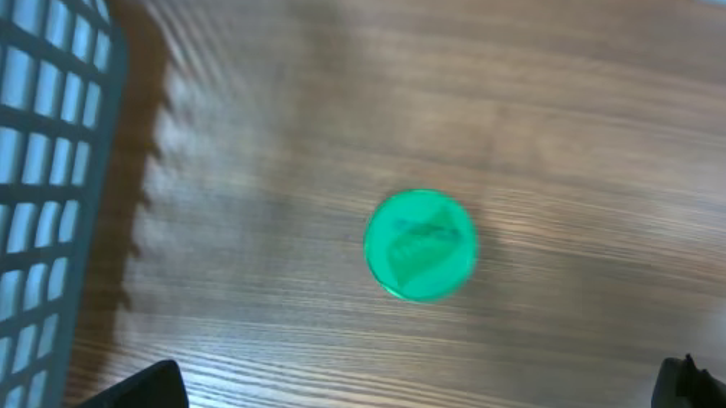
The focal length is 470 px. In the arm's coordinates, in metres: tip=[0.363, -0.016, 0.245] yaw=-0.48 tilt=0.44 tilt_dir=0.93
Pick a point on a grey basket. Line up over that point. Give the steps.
Grey basket: at (41, 38)
Going straight down, the gripper lands at: (396, 270)
Error right in the picture ≈ -0.175 m
Error up in the picture ≈ 0.118 m
Picture right, in the arm's axes = (cos(yaw), sin(yaw)) = (cos(-0.48), sin(-0.48)) = (0.887, -0.462)
Picture up, in the arm's axes = (-sin(yaw), cos(yaw)) = (0.462, 0.887)
Move = error right · picture right + error up · picture up = -0.175 · (0.887, -0.462) + 0.118 · (0.462, 0.887) = (-0.101, 0.186) m
Target = tip + move = (0.363, -0.016) + (-0.101, 0.186) = (0.262, 0.170) m
Length of the move = √((-0.101)² + 0.186²) = 0.212 m
Lined up before moving (within 0.02 m)? 0.212 ≥ 0.02, so no
